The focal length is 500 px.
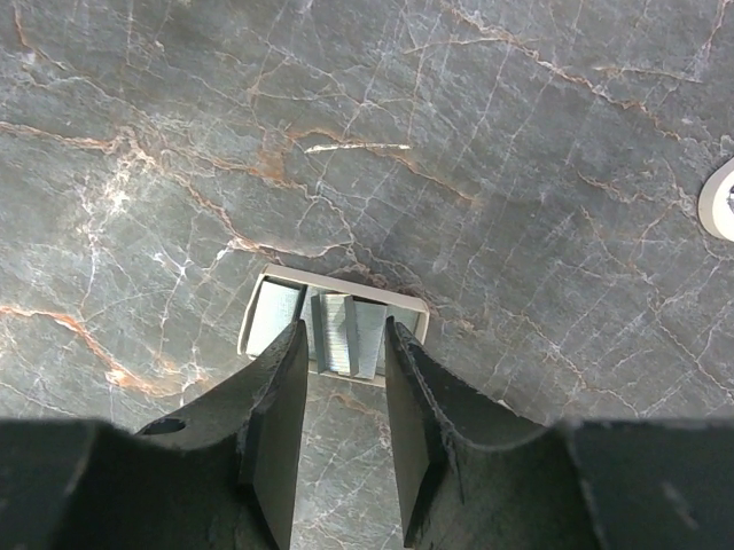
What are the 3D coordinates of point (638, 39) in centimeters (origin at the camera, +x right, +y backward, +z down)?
(8.5, -15.8, -7.4)

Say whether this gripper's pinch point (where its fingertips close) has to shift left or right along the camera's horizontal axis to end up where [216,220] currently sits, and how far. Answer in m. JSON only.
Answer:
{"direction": "left", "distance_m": 0.043}

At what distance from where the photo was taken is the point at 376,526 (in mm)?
196

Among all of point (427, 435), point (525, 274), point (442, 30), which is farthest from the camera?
point (525, 274)

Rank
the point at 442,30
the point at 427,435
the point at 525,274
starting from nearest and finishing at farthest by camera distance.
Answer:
the point at 427,435 < the point at 442,30 < the point at 525,274

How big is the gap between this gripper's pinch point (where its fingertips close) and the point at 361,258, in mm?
30

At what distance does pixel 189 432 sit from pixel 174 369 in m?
0.11

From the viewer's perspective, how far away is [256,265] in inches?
6.53

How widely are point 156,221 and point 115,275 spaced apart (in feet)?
0.08

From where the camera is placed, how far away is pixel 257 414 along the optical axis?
8.0cm

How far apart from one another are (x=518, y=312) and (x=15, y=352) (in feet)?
0.58

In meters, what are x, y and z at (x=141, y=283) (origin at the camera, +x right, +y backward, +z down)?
(-0.076, -0.164, 0.003)

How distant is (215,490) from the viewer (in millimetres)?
50

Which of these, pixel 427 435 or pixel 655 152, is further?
pixel 655 152

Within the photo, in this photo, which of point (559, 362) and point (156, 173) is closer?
point (156, 173)

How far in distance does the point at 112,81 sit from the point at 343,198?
0.08m

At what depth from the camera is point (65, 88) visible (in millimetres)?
147

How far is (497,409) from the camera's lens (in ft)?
0.28

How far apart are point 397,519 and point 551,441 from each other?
181 millimetres

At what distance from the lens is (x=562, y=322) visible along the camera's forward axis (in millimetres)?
180

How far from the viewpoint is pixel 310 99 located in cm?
15.4

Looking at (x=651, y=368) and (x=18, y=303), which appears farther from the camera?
(x=651, y=368)

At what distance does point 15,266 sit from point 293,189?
0.10 m

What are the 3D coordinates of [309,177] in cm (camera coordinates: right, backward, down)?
(-1.9, -16.0, -3.2)

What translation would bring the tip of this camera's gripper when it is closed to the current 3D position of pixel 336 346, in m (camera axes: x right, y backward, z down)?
(-0.004, -0.016, 0.007)

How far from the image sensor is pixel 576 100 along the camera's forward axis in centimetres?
16.1

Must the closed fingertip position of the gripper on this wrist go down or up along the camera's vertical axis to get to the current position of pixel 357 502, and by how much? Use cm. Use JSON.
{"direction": "down", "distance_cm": 7.2}
